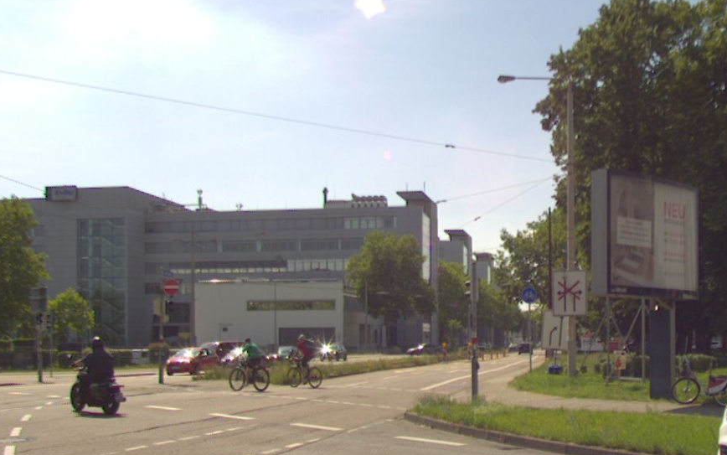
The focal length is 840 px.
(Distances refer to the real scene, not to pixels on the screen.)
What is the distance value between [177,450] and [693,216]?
14.5 meters

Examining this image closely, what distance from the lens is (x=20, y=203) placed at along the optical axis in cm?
7293

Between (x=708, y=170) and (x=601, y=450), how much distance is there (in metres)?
35.5

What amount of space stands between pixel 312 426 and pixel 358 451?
13.0 ft

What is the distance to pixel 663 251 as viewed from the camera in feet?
65.2

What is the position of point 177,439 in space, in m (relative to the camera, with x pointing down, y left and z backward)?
(3.24, 2.89, -13.26)

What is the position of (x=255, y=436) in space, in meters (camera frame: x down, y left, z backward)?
(3.34, 1.75, -13.78)

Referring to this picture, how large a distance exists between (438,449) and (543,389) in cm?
1253

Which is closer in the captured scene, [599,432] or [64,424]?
[599,432]

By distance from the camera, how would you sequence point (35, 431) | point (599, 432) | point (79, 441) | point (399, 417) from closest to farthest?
point (599, 432)
point (79, 441)
point (35, 431)
point (399, 417)

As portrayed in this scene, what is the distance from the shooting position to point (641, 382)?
23.5m

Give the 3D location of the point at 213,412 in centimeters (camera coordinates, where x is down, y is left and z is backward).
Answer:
(399, 328, -1866)

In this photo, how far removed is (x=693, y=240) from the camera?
67.6ft

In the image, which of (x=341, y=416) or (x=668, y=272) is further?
(x=668, y=272)

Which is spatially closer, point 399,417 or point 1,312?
point 399,417

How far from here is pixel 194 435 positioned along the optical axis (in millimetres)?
13859

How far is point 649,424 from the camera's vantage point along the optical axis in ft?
39.2

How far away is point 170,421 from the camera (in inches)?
658

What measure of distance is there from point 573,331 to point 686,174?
1540cm

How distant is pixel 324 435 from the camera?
13770 mm

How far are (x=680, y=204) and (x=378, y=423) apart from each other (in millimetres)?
9901

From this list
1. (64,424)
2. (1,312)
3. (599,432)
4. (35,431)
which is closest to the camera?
(599,432)

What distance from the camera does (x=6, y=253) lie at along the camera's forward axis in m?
68.1
